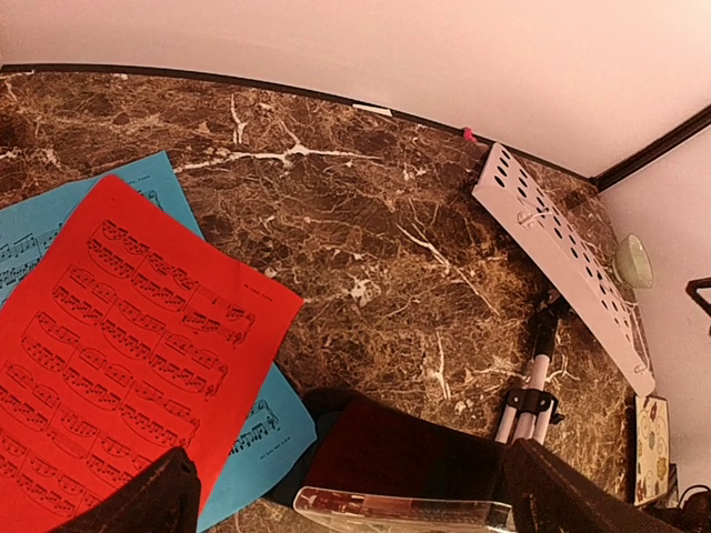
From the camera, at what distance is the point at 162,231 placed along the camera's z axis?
292 millimetres

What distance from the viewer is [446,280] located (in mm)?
417

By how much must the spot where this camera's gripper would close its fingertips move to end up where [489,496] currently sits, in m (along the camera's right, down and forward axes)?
(0.052, 0.034, 0.029)

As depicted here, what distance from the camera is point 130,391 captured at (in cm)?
23.8

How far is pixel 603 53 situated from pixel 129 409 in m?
0.71

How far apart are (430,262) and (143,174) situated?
30.6 centimetres

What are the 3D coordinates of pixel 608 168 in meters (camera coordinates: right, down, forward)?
(0.638, -0.243, 0.757)

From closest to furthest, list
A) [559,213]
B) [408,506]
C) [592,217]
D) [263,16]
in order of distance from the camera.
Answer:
[408,506] < [263,16] < [559,213] < [592,217]

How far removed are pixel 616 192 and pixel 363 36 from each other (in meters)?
0.78

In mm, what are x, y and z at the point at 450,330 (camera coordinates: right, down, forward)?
(111, 67, 395)

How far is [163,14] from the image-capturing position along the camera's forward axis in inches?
12.05

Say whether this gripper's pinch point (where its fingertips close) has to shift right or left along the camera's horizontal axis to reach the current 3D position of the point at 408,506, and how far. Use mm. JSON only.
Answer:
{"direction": "right", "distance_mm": 25}

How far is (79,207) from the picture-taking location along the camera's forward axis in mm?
261

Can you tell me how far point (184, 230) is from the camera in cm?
30.2

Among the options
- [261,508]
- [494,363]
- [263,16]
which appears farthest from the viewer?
[494,363]

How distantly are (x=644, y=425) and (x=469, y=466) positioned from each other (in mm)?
673

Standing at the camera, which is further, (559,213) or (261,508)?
(559,213)

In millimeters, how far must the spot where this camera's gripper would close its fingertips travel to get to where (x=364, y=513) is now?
96

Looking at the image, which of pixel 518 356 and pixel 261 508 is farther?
pixel 518 356

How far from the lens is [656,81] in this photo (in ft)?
1.53

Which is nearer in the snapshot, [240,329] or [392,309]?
[240,329]

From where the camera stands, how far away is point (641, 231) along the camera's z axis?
72.6cm

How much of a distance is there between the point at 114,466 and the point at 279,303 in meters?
0.18

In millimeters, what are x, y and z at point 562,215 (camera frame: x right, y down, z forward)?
(383, -92, 598)

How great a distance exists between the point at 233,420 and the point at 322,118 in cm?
33.7

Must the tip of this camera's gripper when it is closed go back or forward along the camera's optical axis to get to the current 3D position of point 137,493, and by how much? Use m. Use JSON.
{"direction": "back", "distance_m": 0.027}

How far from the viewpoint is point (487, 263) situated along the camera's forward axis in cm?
46.0
